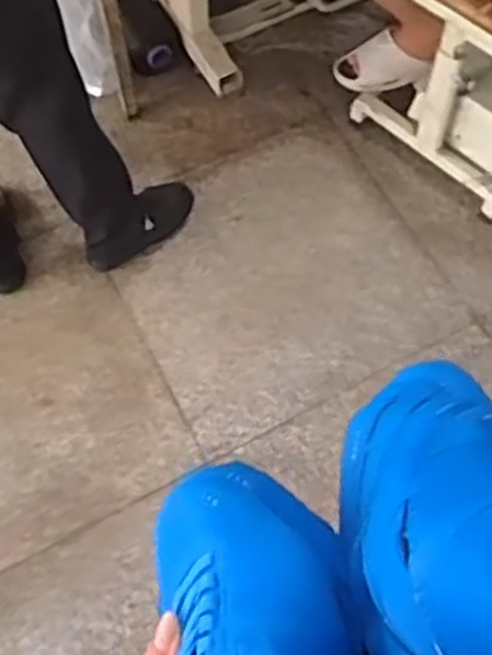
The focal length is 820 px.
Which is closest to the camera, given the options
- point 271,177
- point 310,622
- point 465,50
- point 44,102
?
point 310,622

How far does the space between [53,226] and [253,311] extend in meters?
0.458

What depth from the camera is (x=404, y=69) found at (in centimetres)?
171.4

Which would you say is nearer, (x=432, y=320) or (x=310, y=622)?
(x=310, y=622)

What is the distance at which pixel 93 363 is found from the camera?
63.21 inches

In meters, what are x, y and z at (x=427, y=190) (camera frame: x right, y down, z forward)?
(0.396, -0.299, 1.737)

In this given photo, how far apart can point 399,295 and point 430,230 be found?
0.546 feet

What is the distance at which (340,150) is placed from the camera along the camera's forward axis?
1804mm

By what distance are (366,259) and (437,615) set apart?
1.378 m

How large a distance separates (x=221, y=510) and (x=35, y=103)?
3.284 ft

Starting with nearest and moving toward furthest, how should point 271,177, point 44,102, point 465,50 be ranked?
point 44,102, point 465,50, point 271,177

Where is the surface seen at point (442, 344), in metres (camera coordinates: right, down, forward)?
(0.384, 0.033, 1.580)

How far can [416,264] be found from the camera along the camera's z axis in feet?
5.501

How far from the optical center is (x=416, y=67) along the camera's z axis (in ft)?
5.543

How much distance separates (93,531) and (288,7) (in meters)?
1.299

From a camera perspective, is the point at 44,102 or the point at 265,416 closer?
the point at 44,102

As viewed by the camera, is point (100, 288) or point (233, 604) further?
point (100, 288)

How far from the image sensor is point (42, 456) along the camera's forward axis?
1.527 m

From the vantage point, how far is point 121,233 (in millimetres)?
1600

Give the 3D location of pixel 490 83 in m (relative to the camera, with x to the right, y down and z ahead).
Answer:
(0.464, -0.463, 1.494)

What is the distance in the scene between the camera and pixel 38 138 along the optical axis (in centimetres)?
137.8

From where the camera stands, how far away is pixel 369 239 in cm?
171.0

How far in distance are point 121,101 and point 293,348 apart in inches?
27.41
